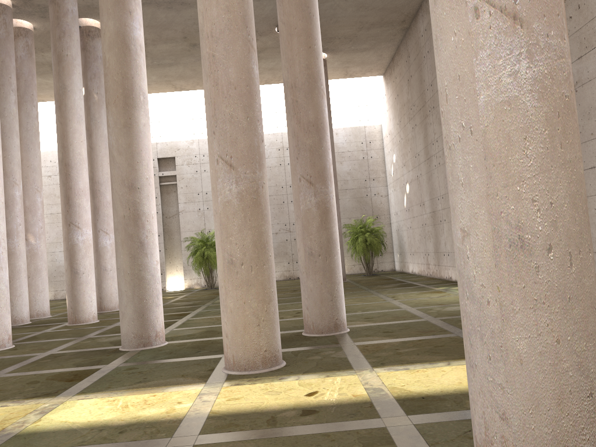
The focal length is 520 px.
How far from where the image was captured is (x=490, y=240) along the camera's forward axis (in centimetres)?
299

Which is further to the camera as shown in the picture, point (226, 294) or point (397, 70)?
point (397, 70)

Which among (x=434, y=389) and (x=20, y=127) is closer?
(x=434, y=389)

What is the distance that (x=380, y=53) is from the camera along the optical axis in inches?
960

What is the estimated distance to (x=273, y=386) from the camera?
5998 millimetres

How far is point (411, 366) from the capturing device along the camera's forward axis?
21.0 feet

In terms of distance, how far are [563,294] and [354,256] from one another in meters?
25.8

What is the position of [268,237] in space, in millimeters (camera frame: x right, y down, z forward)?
(-411, 188, 7084)

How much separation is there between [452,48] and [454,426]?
2.96 m

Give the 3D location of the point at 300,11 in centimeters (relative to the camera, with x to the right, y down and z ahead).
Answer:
(5, -393, 957)

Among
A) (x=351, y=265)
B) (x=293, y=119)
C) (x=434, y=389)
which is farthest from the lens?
(x=351, y=265)

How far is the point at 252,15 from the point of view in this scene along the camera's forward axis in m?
7.35

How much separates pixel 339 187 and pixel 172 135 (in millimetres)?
9741

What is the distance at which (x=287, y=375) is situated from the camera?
648 cm

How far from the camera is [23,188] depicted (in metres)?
17.9

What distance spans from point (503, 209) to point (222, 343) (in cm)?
728

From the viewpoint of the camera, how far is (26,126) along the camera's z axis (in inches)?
712

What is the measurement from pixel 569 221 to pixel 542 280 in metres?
0.37

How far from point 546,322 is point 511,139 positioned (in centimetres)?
104

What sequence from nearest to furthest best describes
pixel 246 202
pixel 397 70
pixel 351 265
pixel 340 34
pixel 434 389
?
1. pixel 434 389
2. pixel 246 202
3. pixel 340 34
4. pixel 397 70
5. pixel 351 265

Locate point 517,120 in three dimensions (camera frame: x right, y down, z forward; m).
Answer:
(1.24, -0.58, 2.92)

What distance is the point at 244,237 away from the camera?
271 inches

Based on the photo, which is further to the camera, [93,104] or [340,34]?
[340,34]
